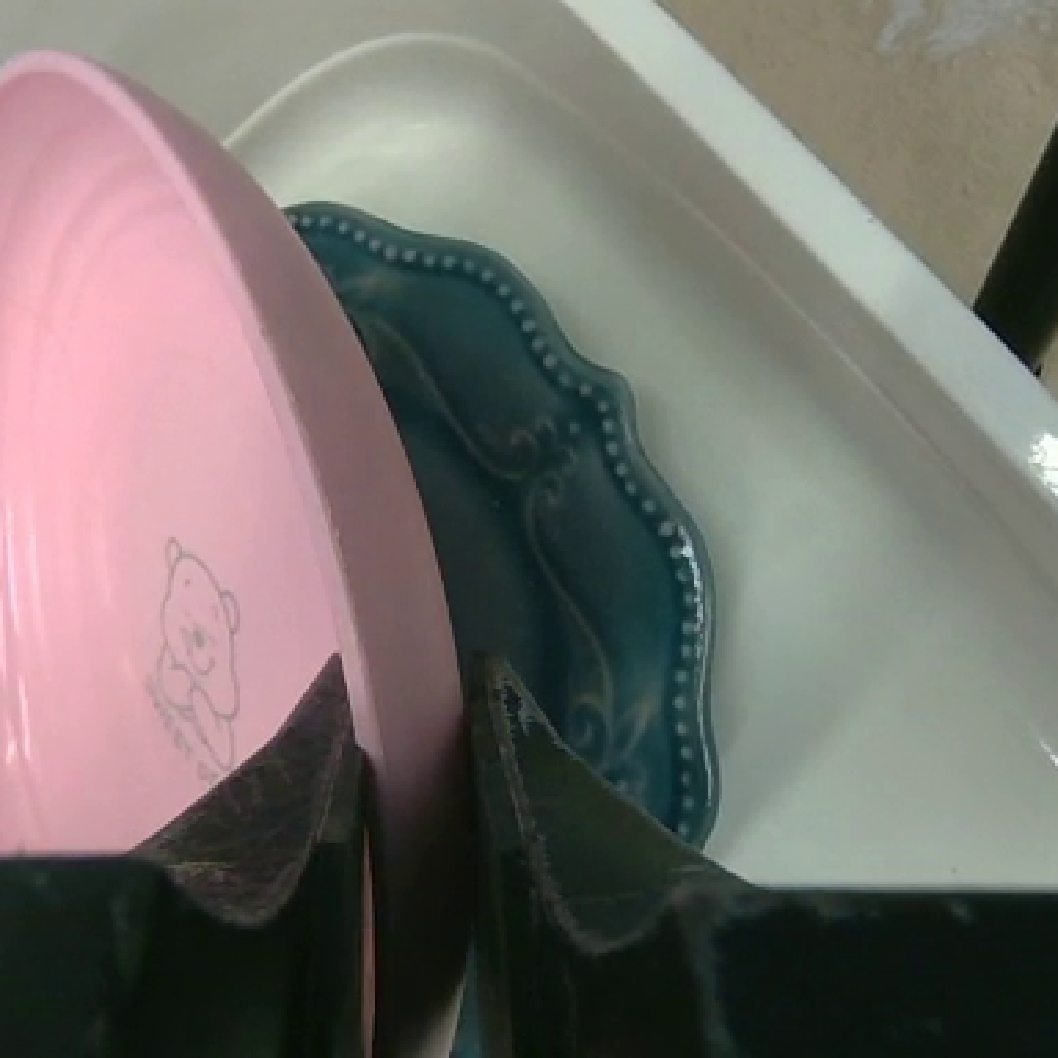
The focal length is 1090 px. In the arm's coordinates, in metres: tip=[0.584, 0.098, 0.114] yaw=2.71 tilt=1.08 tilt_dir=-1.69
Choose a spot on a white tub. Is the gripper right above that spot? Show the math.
White tub: at (987, 679)
Where the gripper would land: (606, 682)
Gap right in the image ≈ 0.065 m
Gap up in the image ≈ 0.000 m
Image right, in the arm's axes = (cos(yaw), sin(yaw)) = (cos(2.71), sin(2.71)) = (-0.908, 0.418)
Image up, in the arm's axes = (-sin(yaw), cos(yaw)) = (-0.418, -0.908)
Move = gap right · image right + gap up · image up = 0.065 · (-0.908, 0.418) + 0.000 · (-0.418, -0.908) = (-0.059, 0.027) m
Target = tip + move = (0.584, 0.098) + (-0.059, 0.027) = (0.525, 0.125) m
Length of the move = √((-0.059)² + 0.027²) = 0.065 m
Lined up (within 0.02 m)? 0.065 ≥ 0.02, so no
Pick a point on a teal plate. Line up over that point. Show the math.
Teal plate: at (566, 546)
Where the gripper would land: (606, 682)
Gap right in the image ≈ -0.008 m
Gap up in the image ≈ 0.026 m
Image right, in the arm's axes = (cos(yaw), sin(yaw)) = (cos(2.71), sin(2.71)) = (-0.908, 0.418)
Image up, in the arm's axes = (-sin(yaw), cos(yaw)) = (-0.418, -0.908)
Move = gap right · image right + gap up · image up = -0.008 · (-0.908, 0.418) + 0.026 · (-0.418, -0.908) = (-0.004, -0.027) m
Target = tip + move = (0.584, 0.098) + (-0.004, -0.027) = (0.580, 0.071) m
Length of the move = √((-0.004)² + (-0.027)²) = 0.027 m
Lined up before moving (within 0.02 m)? 0.027 ≥ 0.02, so no
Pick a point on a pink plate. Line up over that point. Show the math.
Pink plate: at (174, 505)
Where the gripper would land: (606, 682)
Gap right in the image ≈ -0.073 m
Gap up in the image ≈ 0.034 m
Image right, in the arm's axes = (cos(yaw), sin(yaw)) = (cos(2.71), sin(2.71)) = (-0.908, 0.418)
Image up, in the arm's axes = (-sin(yaw), cos(yaw)) = (-0.418, -0.908)
Move = gap right · image right + gap up · image up = -0.073 · (-0.908, 0.418) + 0.034 · (-0.418, -0.908) = (0.052, -0.061) m
Target = tip + move = (0.584, 0.098) + (0.052, -0.061) = (0.636, 0.037) m
Length of the move = √(0.052² + (-0.061)²) = 0.080 m
Lined up before moving (within 0.02 m)? 0.080 ≥ 0.02, so no
